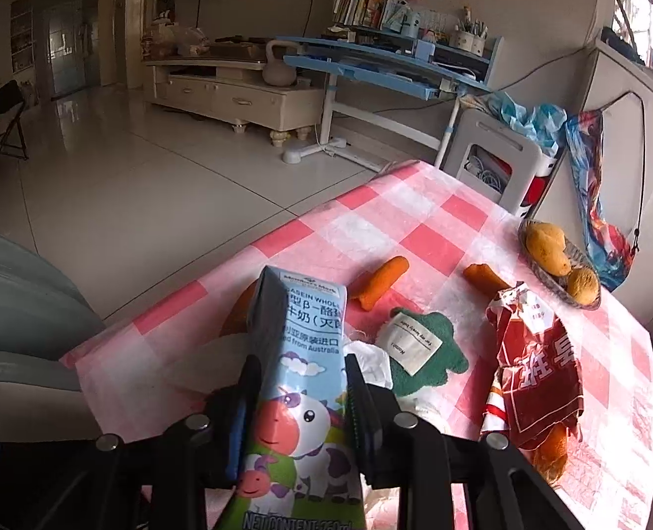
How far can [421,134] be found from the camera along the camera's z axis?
3.840 ft

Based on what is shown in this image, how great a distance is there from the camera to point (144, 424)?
12.2 cm

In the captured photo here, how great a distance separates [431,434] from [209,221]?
990mm

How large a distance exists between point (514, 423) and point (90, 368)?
26.9cm

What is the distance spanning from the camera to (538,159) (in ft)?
2.703

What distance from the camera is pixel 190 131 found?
1542 millimetres

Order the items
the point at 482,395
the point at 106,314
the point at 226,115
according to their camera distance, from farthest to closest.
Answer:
the point at 226,115 → the point at 106,314 → the point at 482,395

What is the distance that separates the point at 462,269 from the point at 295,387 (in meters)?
0.227

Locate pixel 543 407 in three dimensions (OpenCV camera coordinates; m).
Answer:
(0.148, 0.090, 0.149)

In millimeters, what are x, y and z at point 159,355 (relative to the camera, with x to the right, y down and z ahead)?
(-96, 52, 152)

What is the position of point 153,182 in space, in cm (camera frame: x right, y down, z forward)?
(-71.0, -36.2, 109.6)

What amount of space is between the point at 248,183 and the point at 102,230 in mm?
590

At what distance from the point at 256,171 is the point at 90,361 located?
1204mm

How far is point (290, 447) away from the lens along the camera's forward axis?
0.236 ft

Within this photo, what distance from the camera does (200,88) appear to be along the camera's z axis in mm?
1545

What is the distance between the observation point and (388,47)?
1.133m

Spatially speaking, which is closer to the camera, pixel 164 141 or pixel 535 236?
pixel 535 236

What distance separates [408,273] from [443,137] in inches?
42.58

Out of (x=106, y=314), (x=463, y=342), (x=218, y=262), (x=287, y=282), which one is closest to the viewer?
(x=287, y=282)

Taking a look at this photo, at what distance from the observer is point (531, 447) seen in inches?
5.18

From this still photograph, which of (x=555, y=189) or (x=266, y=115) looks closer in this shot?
(x=555, y=189)

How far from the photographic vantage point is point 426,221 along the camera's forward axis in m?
0.314
